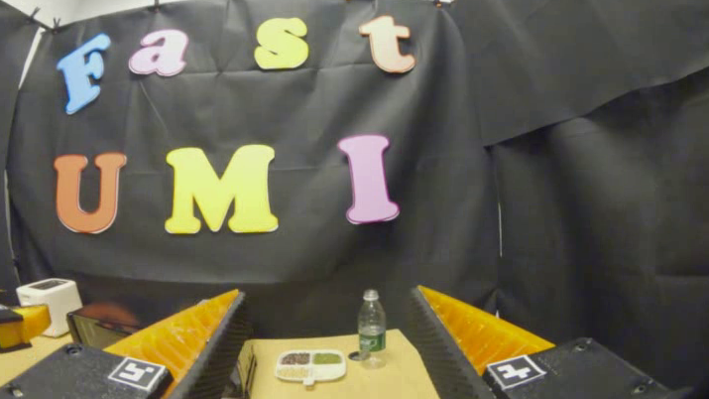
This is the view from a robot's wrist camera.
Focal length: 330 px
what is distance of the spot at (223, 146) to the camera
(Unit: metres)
0.98 m
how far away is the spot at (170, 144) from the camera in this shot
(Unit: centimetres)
94 cm
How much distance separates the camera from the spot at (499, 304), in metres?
0.99 m
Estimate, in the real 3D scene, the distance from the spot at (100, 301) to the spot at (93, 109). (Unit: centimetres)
79 cm
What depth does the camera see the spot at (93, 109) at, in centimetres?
85 cm
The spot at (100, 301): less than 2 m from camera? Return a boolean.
True
